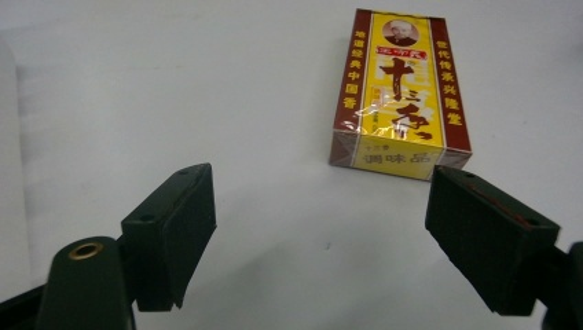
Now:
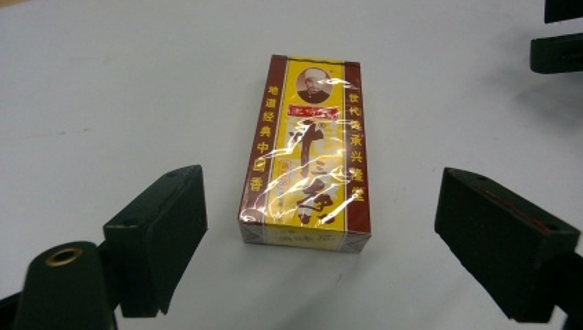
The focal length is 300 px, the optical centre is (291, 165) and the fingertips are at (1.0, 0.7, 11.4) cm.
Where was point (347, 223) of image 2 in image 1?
[445, 141]
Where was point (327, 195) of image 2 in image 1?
[423, 117]
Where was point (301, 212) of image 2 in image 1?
[397, 128]
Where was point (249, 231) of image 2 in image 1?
[341, 145]
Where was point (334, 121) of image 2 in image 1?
[424, 61]
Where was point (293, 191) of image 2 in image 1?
[387, 111]
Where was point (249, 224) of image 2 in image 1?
[344, 135]
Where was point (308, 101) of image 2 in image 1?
[396, 44]
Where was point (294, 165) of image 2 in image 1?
[387, 91]
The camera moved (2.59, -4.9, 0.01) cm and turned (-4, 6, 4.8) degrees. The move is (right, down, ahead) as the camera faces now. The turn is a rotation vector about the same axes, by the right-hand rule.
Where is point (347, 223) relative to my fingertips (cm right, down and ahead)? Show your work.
Same point in image 1: (445, 141)
Lens distortion: small
Without the rotation = (445, 141) rotated by (4, -6, -4.8) degrees = (405, 110)
Parallax in y = 110 - 223 = -113 px
Pixels from centre = 110 - 165 = -55 px
Depth = (focal length * move down - pixels from centre * move ahead) / parallax = (300 * (-4.9) - (-55) * 0.01) / (-113) = (-1470 - (-0.55)) / (-113) = -1469.45 / (-113) = 13.0 cm
Right of the camera = (x - centre x) * depth / focal length = (347 - 291) * 13.0 / 300 = 2.4 cm
Down from the camera = (y - centre y) * depth / focal length = (223 - 165) * 13.0 / 300 = 2.5 cm
Offset = (right, down, depth) - fingertips = (2.4, 2.5, 13.0) - (1.0, 0.7, 11.4) = (1.4, 1.8, 1.6) cm
Between the fingers? no
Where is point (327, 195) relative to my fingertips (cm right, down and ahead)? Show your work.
Same point in image 1: (423, 117)
Lens distortion: small
Without the rotation = (423, 117) rotated by (4, -6, -4.8) degrees = (384, 88)
Parallax in y = 88 - 195 = -107 px
Pixels from centre = 88 - 165 = -77 px
Depth = (focal length * move down - pixels from centre * move ahead) / parallax = (300 * (-4.9) - (-77) * 0.01) / (-107) = (-1470 - (-0.77)) / (-107) = -1469.23 / (-107) = 13.7 cm
Right of the camera = (x - centre x) * depth / focal length = (327 - 291) * 13.7 / 300 = 1.6 cm
Down from the camera = (y - centre y) * depth / focal length = (195 - 165) * 13.7 / 300 = 1.4 cm
Offset = (right, down, depth) - fingertips = (1.6, 1.4, 13.7) - (1.0, 0.7, 11.4) = (0.6, 0.7, 2.3) cm
Between the fingers? no
